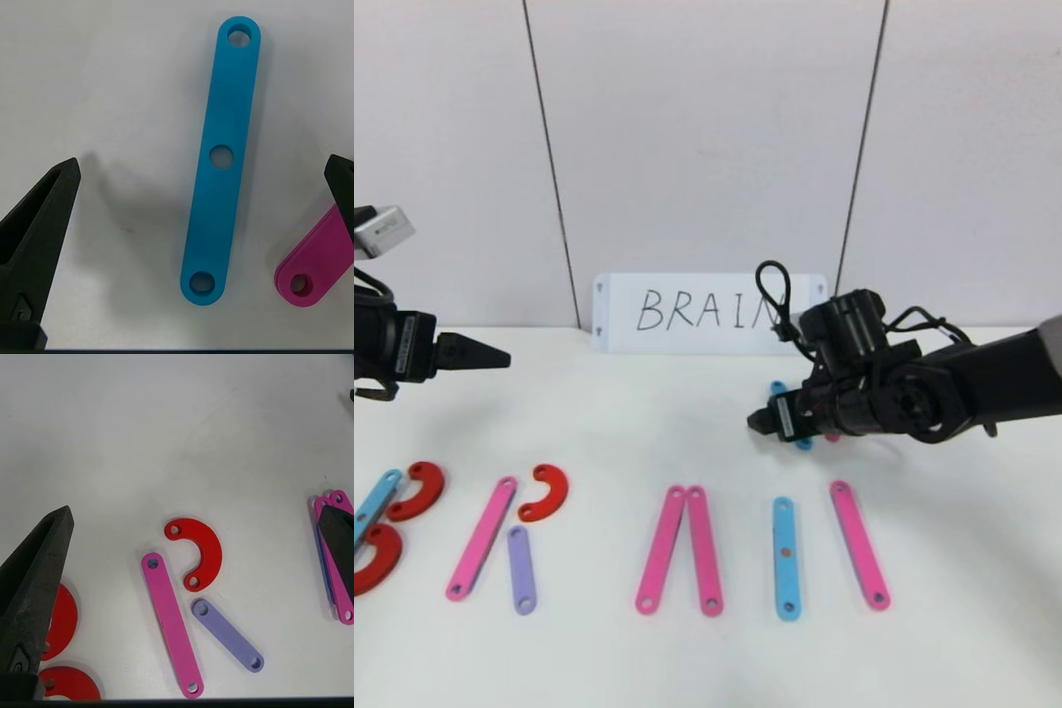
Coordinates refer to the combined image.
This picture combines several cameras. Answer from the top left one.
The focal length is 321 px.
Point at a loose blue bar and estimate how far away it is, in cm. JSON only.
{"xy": [221, 162], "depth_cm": 13.3}
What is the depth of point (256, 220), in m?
0.14
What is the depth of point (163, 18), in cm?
14.2
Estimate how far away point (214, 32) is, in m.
0.14
